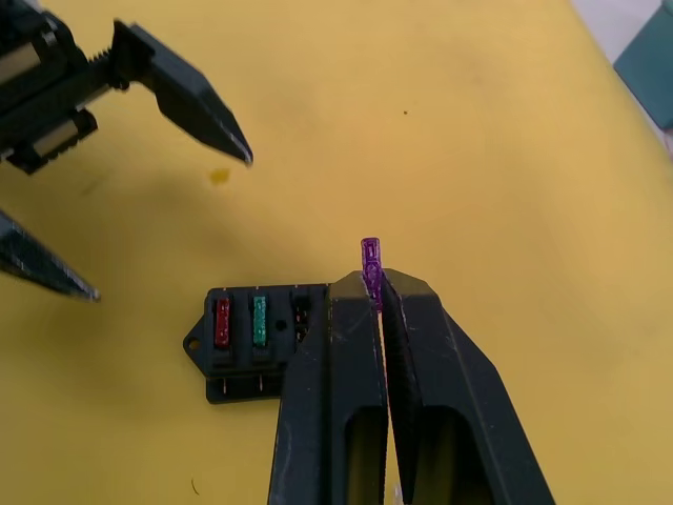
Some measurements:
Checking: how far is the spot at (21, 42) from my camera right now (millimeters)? 135 mm
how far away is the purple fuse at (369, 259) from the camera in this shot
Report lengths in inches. 4.0 in
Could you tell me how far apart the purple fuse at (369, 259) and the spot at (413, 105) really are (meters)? 0.218 m
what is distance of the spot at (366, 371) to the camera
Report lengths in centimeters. 6.3 cm
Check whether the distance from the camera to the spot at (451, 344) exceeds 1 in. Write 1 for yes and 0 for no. 1
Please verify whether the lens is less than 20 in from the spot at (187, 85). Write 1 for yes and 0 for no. 1
